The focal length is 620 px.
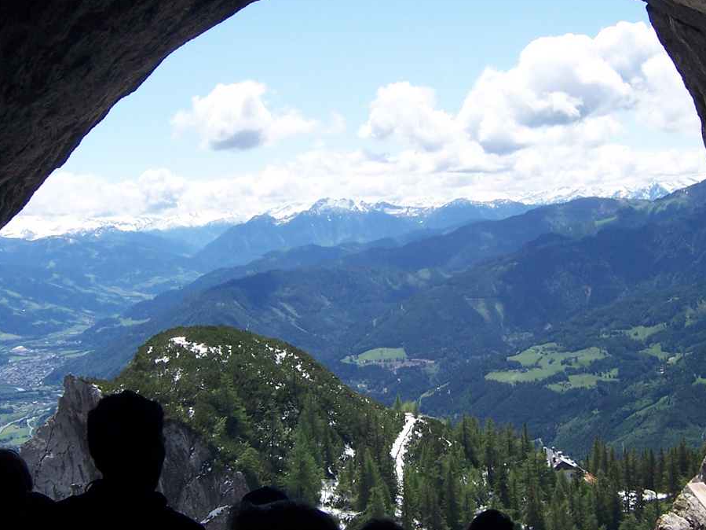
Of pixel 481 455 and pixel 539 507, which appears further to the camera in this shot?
pixel 481 455

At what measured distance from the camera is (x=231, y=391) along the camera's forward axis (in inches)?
3096

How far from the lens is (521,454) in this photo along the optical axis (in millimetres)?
74013

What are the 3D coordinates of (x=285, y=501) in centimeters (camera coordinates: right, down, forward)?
(-39, 137, 361)

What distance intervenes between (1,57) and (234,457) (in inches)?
2603

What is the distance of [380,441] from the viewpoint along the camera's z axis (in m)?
77.1

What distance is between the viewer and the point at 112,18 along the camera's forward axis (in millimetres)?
6566

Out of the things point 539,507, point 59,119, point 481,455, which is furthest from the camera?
point 481,455

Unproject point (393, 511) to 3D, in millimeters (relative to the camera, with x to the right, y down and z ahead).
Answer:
(4013, 23916, 60180)

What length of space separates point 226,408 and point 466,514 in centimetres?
3292

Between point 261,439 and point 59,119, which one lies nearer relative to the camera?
point 59,119

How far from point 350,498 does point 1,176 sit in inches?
2393

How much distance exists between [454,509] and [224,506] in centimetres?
2142

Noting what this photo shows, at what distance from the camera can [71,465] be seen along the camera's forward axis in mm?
58588

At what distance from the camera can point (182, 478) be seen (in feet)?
205

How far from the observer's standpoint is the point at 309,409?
262 ft

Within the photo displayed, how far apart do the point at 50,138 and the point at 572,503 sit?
62.2 meters

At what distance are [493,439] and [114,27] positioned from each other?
7706 cm

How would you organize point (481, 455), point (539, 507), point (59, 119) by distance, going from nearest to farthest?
point (59, 119), point (539, 507), point (481, 455)

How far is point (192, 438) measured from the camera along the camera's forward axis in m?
65.8

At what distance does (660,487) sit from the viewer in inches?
2349

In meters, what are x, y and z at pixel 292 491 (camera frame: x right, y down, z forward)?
(-6.09, 23.03, 63.26)

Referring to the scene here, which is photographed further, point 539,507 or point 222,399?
point 222,399
